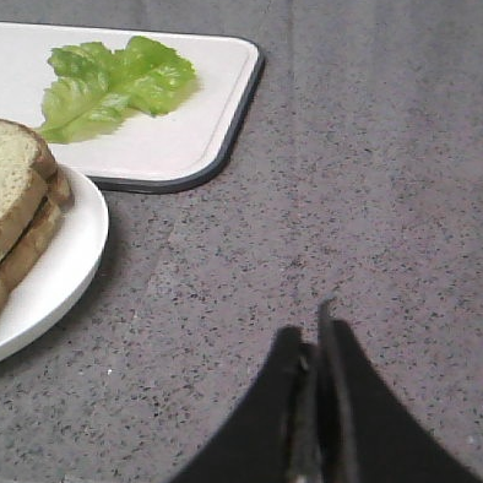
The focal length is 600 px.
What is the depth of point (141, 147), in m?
0.45
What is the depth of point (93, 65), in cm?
50.1
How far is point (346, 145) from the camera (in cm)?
46.8
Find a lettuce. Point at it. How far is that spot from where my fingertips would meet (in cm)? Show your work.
Where the fingertips would meet: at (319, 370), depth ~ 11.7 cm
Lettuce: at (102, 85), depth ~ 49.3 cm
Ahead = object depth - fingertip depth = 49.3 - 11.7 = 37.6 cm
Right of the fingertips ~ -16.7 cm
Down from the fingertips ~ -13.0 cm
Distance = sqrt(ahead**2 + right**2 + down**2) = sqrt(37.6**2 + (-16.7)**2 + (-13.0)**2) = 43.1 cm
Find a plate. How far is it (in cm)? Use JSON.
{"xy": [60, 275], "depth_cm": 34.9}
